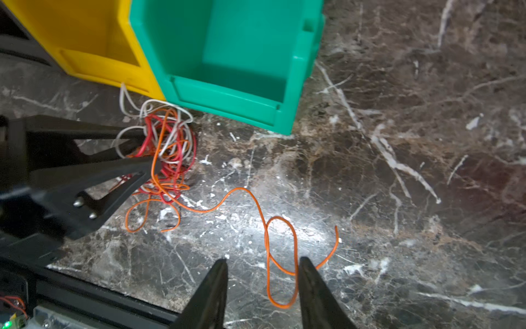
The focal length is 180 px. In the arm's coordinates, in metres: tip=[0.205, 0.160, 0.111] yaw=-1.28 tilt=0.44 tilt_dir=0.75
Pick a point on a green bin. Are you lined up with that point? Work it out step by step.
Green bin: at (231, 53)
Going straight down, the gripper lands at: (282, 207)
Offset right in the image ~ -0.054 m
Offset up in the image ~ 0.148 m
Image right, in the arm's axes = (cos(yaw), sin(yaw)) = (cos(-1.28), sin(-1.28)) = (0.287, -0.958)
Image up, in the arm's axes = (-sin(yaw), cos(yaw)) = (0.958, 0.287)
Move = offset right * image right + offset up * image up = -0.054 * (0.287, -0.958) + 0.148 * (0.958, 0.287) = (0.126, 0.094) m
Goal = tip + move = (0.205, 0.160) + (0.126, 0.094) = (0.331, 0.254) m
Distance to move = sqrt(0.126**2 + 0.094**2) = 0.157 m
Lined up (within 0.02 m)? 0.157 >= 0.02, so no
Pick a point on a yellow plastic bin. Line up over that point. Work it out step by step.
Yellow plastic bin: at (83, 31)
Going straight down, the gripper lands at: (282, 207)
Offset right in the image ~ -0.202 m
Offset up in the image ~ 0.167 m
Image right, in the arm's axes = (cos(yaw), sin(yaw)) = (cos(-1.28), sin(-1.28)) = (0.287, -0.958)
Image up, in the arm's axes = (-sin(yaw), cos(yaw)) = (0.958, 0.287)
Move = offset right * image right + offset up * image up = -0.202 * (0.287, -0.958) + 0.167 * (0.958, 0.287) = (0.102, 0.241) m
Goal = tip + move = (0.205, 0.160) + (0.102, 0.241) = (0.307, 0.401) m
Distance to move = sqrt(0.102**2 + 0.241**2) = 0.262 m
Lined up already (within 0.02 m)? 0.262 >= 0.02, so no
